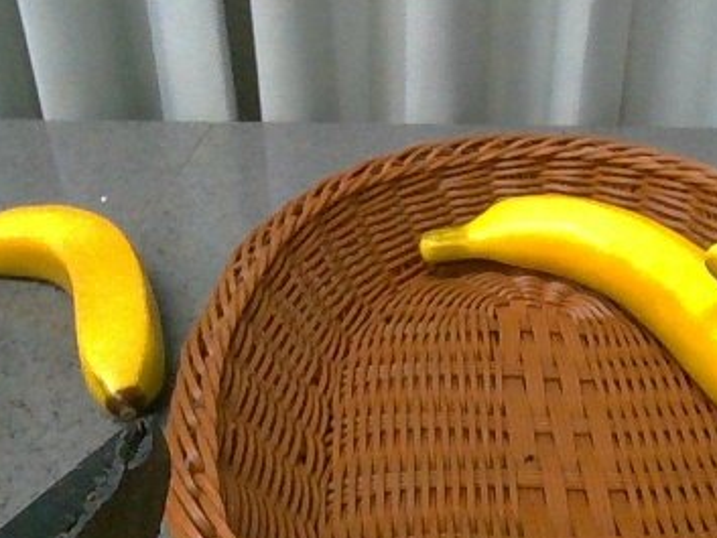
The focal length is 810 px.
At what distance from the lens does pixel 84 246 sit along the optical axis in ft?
1.289

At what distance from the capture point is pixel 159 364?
342 millimetres

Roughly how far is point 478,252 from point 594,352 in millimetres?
75

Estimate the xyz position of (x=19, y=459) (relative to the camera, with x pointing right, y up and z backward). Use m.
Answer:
(-0.131, -0.074, -0.322)

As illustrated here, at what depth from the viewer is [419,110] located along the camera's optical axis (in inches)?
24.65

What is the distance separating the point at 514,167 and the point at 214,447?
23.6cm

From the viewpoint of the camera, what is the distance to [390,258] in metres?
0.390

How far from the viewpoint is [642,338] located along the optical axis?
351mm

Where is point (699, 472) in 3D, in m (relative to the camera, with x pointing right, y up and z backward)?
(0.123, -0.073, -0.285)

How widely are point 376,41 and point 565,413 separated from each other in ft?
1.286

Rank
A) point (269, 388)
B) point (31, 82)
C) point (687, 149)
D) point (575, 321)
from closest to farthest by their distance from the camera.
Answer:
point (269, 388), point (575, 321), point (687, 149), point (31, 82)

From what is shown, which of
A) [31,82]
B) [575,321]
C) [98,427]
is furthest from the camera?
[31,82]

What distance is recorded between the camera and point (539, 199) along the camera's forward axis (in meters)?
0.389

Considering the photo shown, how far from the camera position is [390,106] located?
2.098 feet

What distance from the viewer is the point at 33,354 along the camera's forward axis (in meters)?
0.379

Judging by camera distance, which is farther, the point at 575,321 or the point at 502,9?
the point at 502,9

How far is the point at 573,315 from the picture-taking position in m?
0.368

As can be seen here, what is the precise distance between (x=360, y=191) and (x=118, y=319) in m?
0.121

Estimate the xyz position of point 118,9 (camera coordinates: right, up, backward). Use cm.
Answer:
(-18.6, 20.3, -63.7)

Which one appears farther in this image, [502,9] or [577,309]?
[502,9]

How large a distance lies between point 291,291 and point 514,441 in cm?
10.7

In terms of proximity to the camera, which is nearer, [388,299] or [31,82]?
[388,299]

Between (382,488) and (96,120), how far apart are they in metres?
0.452
